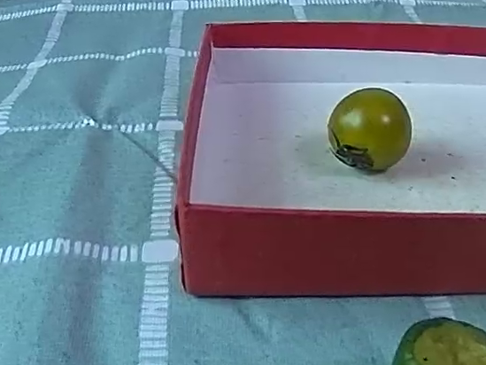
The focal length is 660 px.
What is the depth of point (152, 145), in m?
0.304
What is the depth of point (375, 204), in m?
0.256
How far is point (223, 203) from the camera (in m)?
0.260
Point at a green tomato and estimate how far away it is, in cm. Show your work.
Position in the image: (369, 125)
Edge pixels: (327, 129), (411, 129)
Span in pixels = 411 - 327 = 84 px
Real span ≈ 3.5 cm
Depth = focal length × real span / span in pixels = 660 × 3.5 / 84 = 27.5 cm
